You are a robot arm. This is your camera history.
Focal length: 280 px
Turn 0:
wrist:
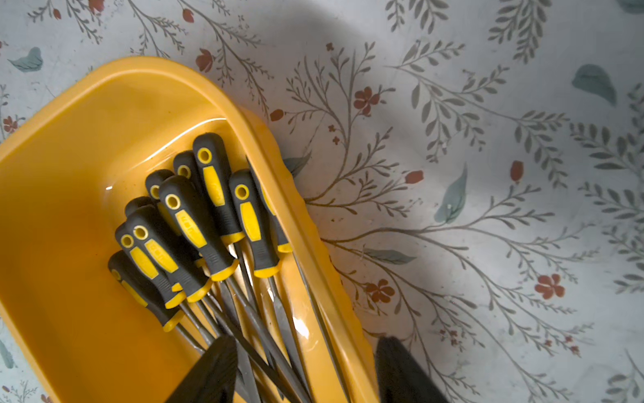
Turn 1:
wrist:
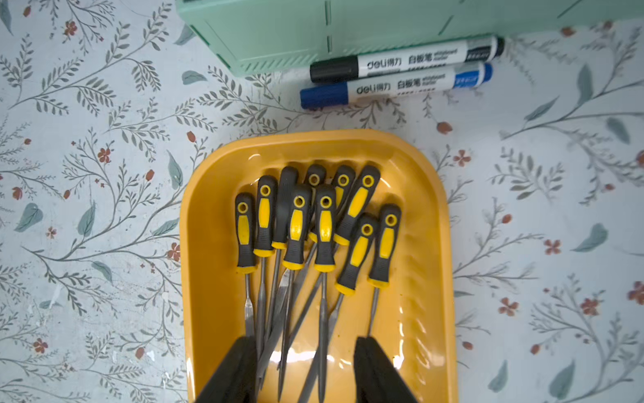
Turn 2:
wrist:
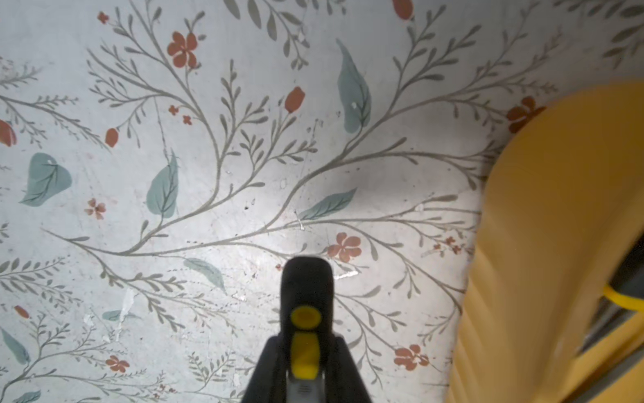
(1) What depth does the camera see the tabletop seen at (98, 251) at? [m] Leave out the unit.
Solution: 0.141
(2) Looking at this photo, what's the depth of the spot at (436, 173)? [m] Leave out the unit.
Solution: 0.122
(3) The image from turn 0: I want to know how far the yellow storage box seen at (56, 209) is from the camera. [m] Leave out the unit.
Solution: 0.153
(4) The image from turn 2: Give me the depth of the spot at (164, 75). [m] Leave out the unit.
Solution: 0.111
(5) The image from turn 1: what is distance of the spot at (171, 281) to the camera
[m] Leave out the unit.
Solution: 0.246
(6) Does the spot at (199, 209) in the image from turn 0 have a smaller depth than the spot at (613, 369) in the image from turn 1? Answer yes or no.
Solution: Yes.
